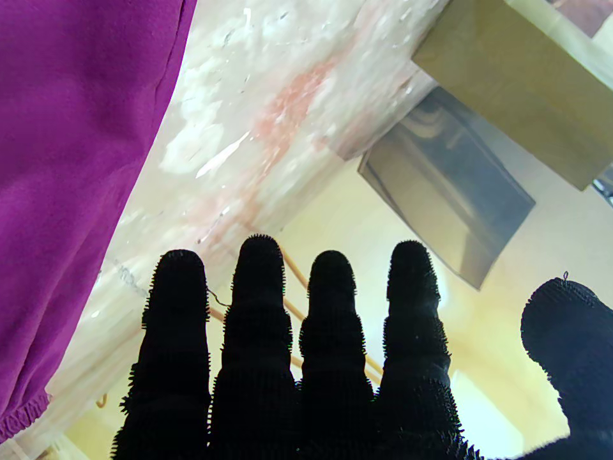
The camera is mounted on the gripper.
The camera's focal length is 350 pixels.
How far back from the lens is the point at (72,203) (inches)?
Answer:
5.5 in
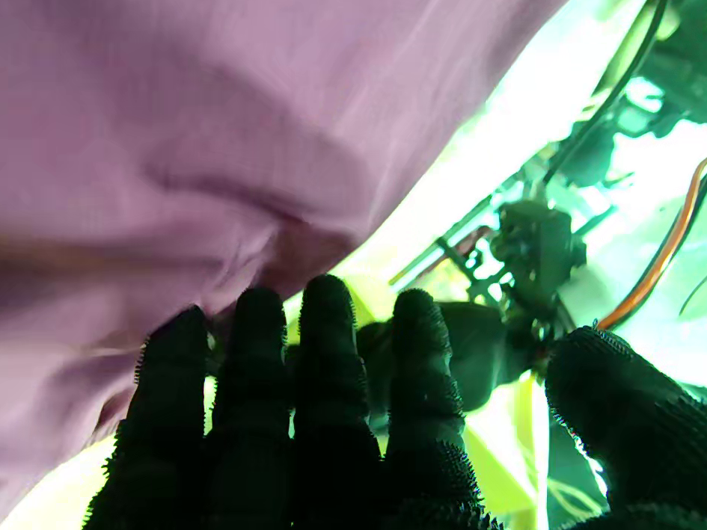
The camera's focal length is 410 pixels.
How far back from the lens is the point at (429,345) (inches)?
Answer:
4.5 in
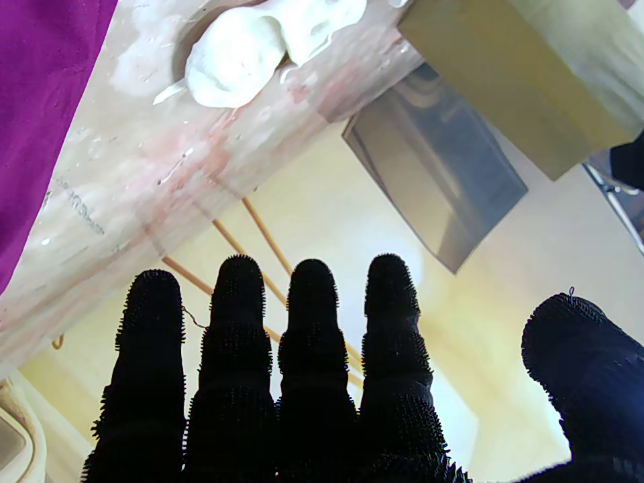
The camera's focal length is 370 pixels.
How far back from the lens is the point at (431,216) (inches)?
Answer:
31.2 in
